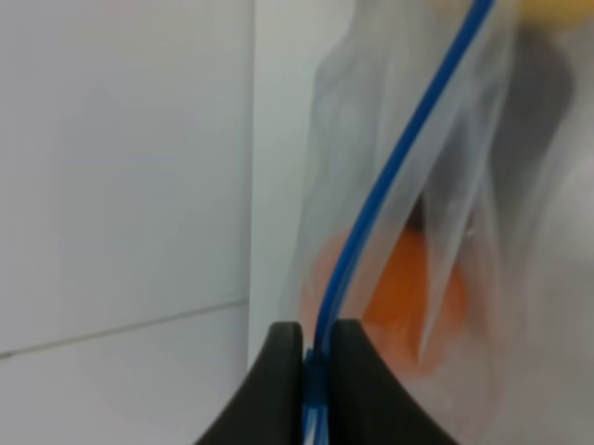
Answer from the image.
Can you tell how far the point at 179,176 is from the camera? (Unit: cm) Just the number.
44.5

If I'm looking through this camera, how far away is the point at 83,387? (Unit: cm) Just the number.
51.4

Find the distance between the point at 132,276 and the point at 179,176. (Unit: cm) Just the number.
9.6

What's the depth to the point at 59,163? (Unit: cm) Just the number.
40.4

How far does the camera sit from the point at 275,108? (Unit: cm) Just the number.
43.9

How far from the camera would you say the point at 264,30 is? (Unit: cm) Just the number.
43.6

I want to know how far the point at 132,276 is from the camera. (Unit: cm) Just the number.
47.0

